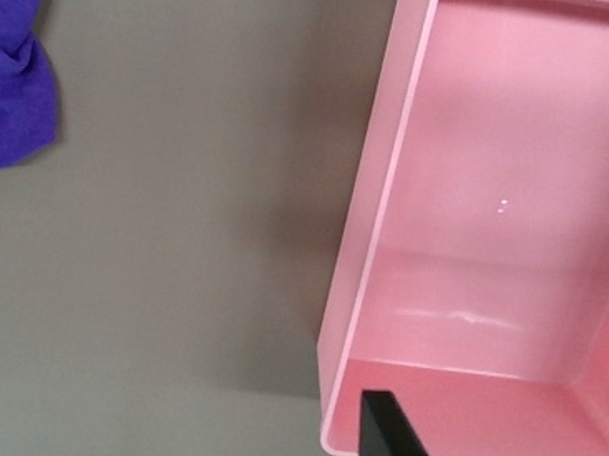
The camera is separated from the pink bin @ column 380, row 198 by 14.9 inches.
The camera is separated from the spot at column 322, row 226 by 19.3 inches.
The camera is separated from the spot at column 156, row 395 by 21.4 inches.
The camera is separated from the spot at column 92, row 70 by 16.6 inches.
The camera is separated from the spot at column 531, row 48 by 17.7 inches.
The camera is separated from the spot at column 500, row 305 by 21.1 inches.
